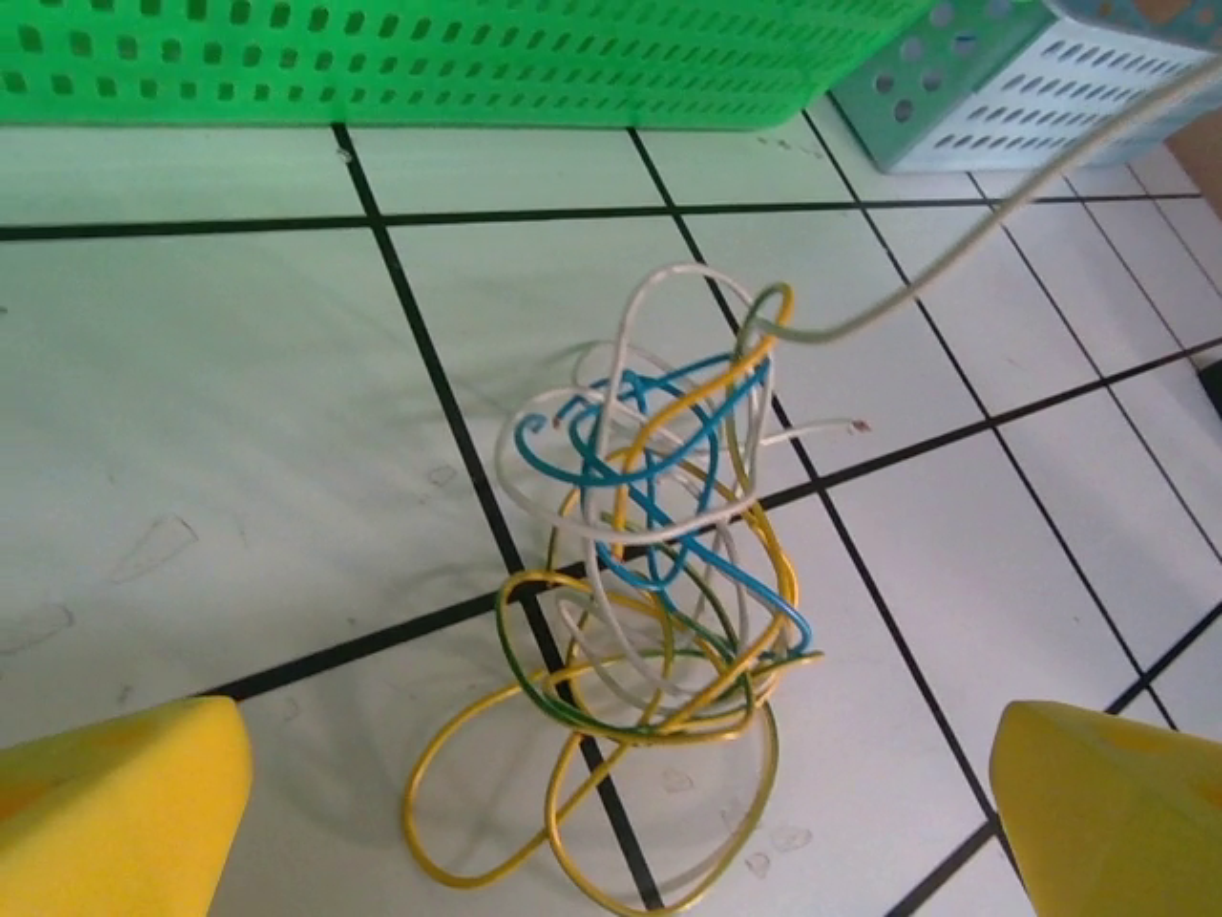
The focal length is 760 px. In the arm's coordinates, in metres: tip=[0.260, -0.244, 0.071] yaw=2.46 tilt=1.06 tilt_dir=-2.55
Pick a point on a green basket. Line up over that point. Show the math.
Green basket: pixel (86, 62)
Where the gripper would land: (461, 791)
Error right in the image ≈ -0.095 m
Error up in the image ≈ 0.116 m
Image right, in the arm's axes = (cos(yaw), sin(yaw)) = (cos(2.46), sin(2.46)) = (-0.777, 0.630)
Image up, in the arm's axes = (-sin(yaw), cos(yaw)) = (-0.630, -0.777)
Move = error right * image right + error up * image up = -0.095 * (-0.777, 0.630) + 0.116 * (-0.630, -0.777) = (0.001, -0.150) m
Goal = tip + move = (0.260, -0.244) + (0.001, -0.150) = (0.261, -0.394) m
Length of the move = sqrt(0.001^2 + (-0.150)^2) = 0.150 m
Already lined up (within 0.02 m)? 0.150 >= 0.02, so no
